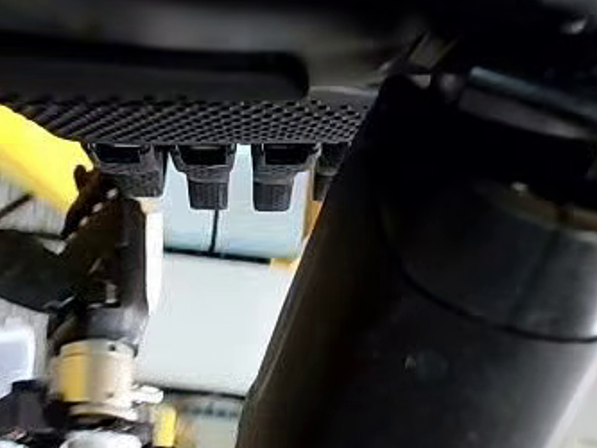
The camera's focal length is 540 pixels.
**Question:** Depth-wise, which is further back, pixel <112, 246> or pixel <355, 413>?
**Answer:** pixel <112, 246>

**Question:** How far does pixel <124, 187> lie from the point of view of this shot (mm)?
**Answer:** 132

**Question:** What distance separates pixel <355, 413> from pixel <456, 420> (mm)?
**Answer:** 11

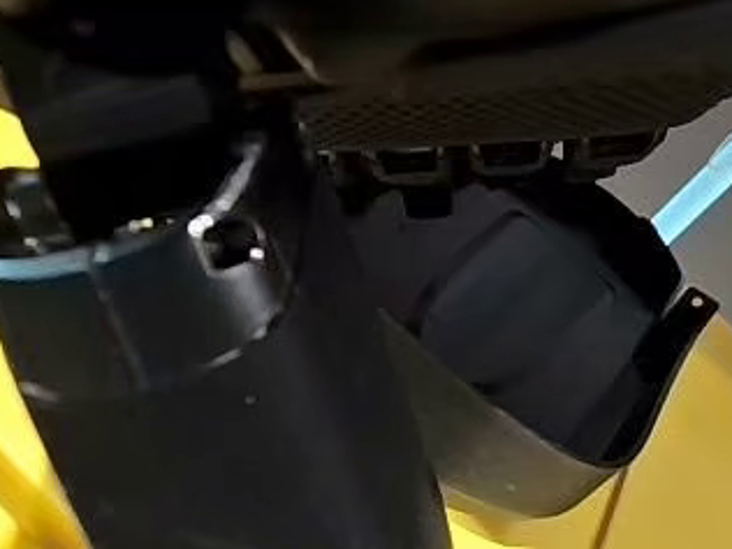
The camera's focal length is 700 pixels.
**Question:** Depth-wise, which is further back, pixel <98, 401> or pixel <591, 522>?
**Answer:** pixel <591, 522>

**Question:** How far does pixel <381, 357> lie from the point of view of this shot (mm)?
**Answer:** 66

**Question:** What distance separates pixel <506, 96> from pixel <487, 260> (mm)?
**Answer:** 217

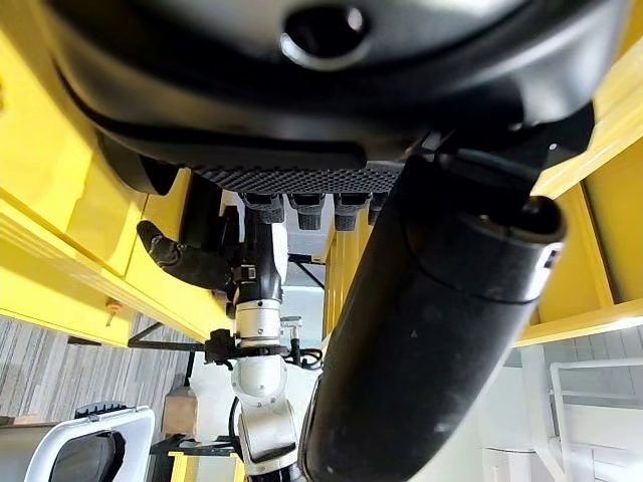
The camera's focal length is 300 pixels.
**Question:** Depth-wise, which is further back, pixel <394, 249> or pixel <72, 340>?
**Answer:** pixel <72, 340>

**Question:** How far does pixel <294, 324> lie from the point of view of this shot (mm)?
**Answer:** 356

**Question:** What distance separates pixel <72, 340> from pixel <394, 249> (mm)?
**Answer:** 1509

